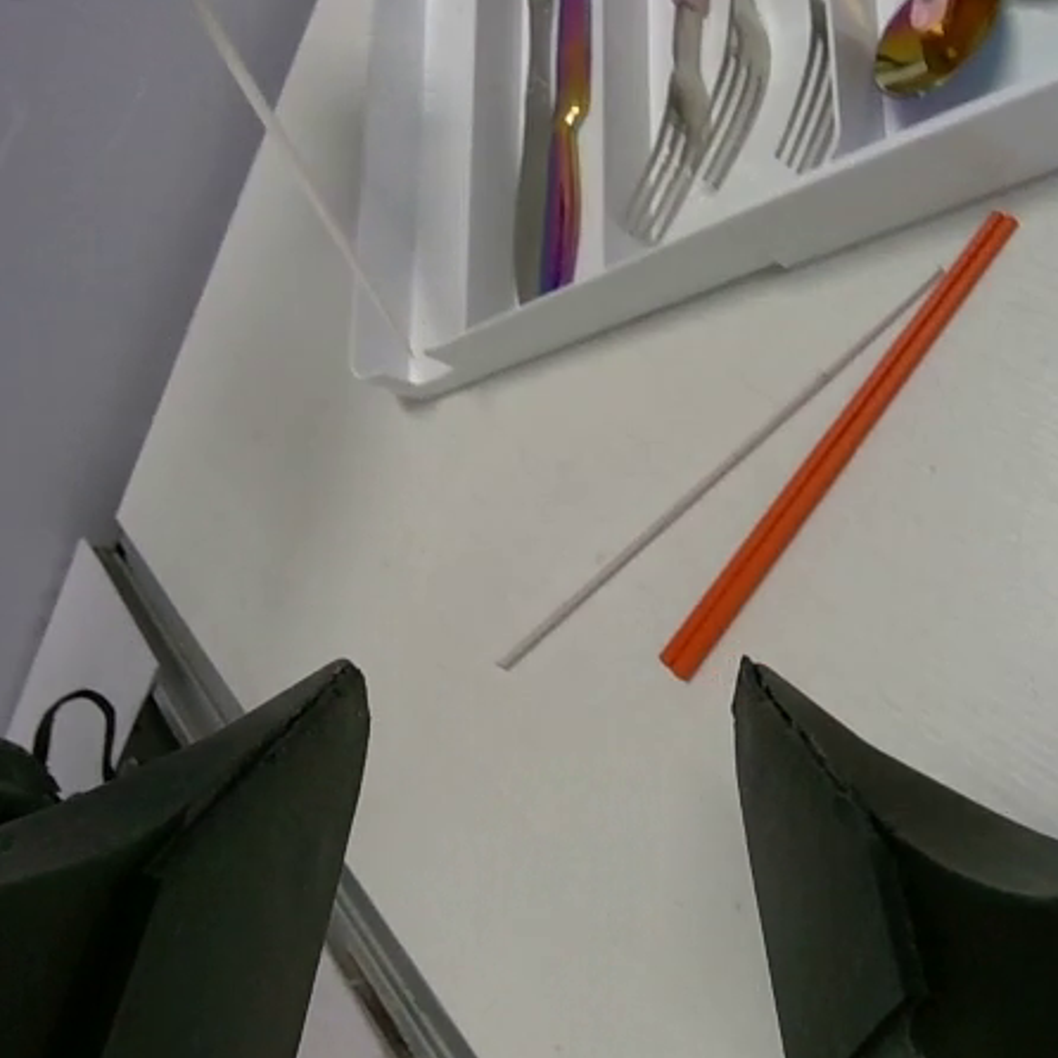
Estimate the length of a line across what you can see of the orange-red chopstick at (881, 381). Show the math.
Physical size ≈ 18.8 cm
Endpoints: (671, 673), (1001, 215)
Size in pixels = √((1001 - 671)² + (673 - 215)²) = 565 px
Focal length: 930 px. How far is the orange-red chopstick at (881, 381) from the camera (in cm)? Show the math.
Distance from the camera = focal length × physical size / size in pixels = 930 × 18.8 / 565 = 30.9 cm
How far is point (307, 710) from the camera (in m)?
0.119
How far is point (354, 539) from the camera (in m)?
0.499
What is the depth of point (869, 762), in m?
0.101
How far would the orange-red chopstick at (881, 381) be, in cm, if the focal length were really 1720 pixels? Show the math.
Distance from the camera = focal length × physical size / size in pixels = 1720 × 18.8 / 565 = 57.2 cm
